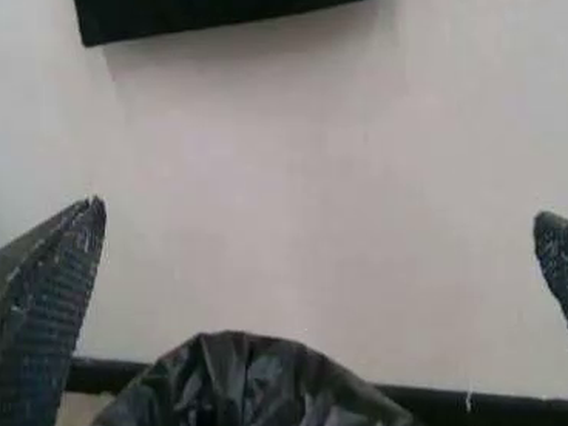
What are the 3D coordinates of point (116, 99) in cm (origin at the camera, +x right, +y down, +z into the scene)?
(-19.1, -9.6, 55.4)

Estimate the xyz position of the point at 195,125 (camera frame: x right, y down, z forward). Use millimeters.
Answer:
(-99, -72, 543)

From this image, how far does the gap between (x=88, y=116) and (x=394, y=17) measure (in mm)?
353

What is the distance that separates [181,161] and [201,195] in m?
0.04

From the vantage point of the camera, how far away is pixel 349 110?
494 mm

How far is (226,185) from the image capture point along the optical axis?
564 millimetres

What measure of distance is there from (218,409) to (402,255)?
0.911 ft

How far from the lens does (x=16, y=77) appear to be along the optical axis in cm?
57.6

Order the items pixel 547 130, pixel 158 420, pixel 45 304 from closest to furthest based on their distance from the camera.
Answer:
1. pixel 45 304
2. pixel 158 420
3. pixel 547 130

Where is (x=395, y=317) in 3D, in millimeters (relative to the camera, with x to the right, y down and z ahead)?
(125, 89, 578)

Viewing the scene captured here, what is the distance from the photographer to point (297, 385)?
0.33m

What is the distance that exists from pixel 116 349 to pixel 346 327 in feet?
1.15

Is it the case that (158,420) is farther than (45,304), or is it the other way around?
(158,420)

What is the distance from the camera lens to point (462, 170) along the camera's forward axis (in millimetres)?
489

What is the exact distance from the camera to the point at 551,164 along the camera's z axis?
46.6 centimetres

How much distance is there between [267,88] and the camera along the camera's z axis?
1.657 ft

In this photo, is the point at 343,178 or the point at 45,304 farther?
the point at 343,178

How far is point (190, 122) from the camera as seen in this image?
543 millimetres

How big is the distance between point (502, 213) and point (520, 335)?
0.12m

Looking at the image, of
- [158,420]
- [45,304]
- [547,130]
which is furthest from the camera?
[547,130]

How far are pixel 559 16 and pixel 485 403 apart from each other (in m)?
0.33

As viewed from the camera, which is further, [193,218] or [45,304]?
[193,218]

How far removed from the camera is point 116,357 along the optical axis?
0.73 metres
